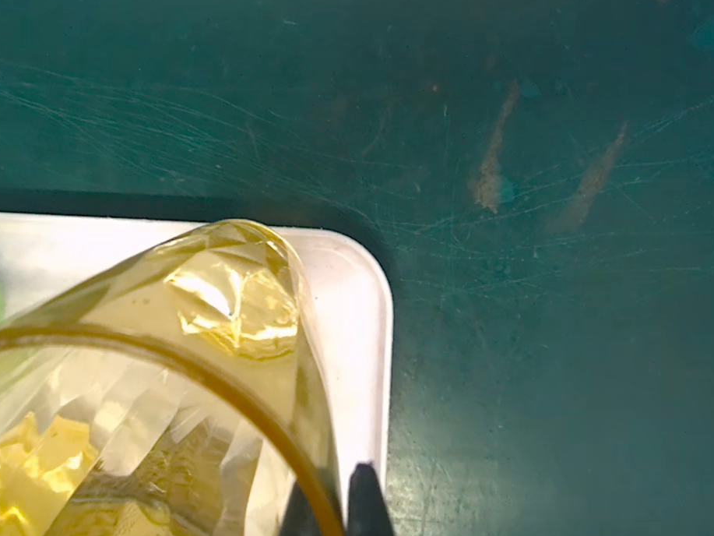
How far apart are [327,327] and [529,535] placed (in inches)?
5.12

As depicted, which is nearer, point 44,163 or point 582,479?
point 44,163

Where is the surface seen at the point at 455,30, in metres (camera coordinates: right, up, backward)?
(0.046, 0.105, -0.241)

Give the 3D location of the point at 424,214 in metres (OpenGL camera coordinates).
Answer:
(0.031, 0.025, -0.250)

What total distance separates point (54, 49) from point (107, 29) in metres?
0.028

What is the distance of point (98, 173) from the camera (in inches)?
9.68

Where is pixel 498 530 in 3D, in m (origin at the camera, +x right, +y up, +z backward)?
(0.065, -0.112, -0.268)

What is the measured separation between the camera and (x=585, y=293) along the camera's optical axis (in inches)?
10.05

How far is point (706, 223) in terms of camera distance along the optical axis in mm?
252

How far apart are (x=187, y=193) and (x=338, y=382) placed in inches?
4.38

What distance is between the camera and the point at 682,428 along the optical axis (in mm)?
263

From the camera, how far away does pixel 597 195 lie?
0.250 meters

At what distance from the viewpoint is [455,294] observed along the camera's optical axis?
0.255m

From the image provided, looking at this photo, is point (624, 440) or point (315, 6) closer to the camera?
point (315, 6)

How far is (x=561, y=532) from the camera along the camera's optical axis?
268 mm

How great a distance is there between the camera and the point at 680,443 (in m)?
0.264

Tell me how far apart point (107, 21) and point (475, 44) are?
0.179m

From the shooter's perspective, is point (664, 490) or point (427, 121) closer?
point (427, 121)

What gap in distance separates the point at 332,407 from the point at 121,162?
0.151 meters

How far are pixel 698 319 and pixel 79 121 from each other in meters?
0.304

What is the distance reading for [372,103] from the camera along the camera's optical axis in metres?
0.244
